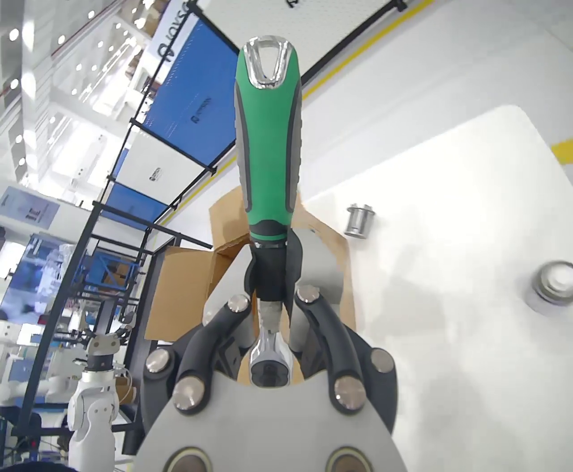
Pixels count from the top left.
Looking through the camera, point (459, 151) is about 37cm away.
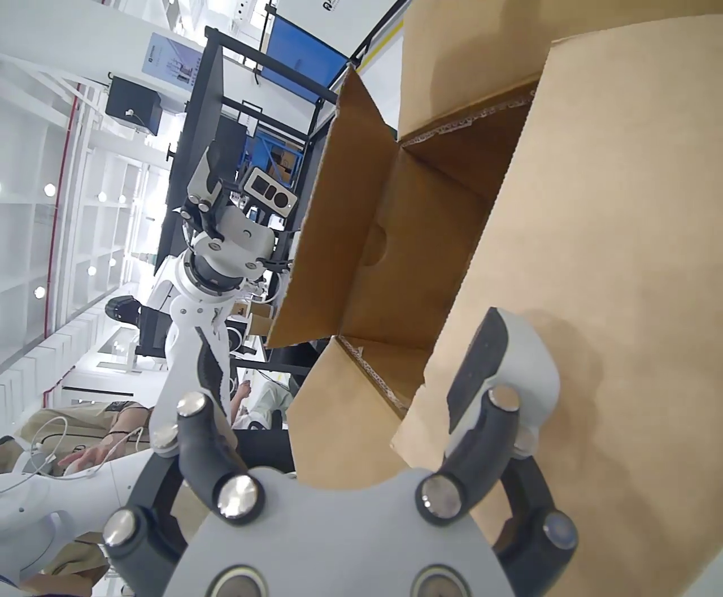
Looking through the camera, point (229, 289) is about 31cm away.
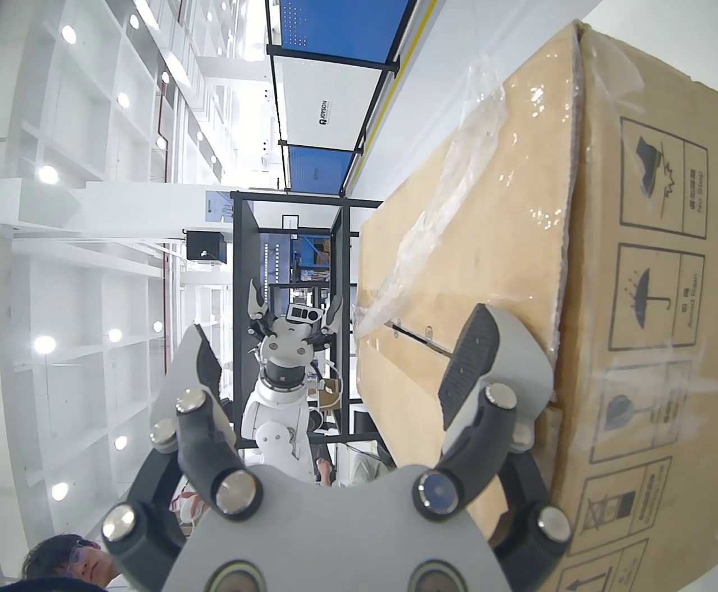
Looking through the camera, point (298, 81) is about 199cm away.
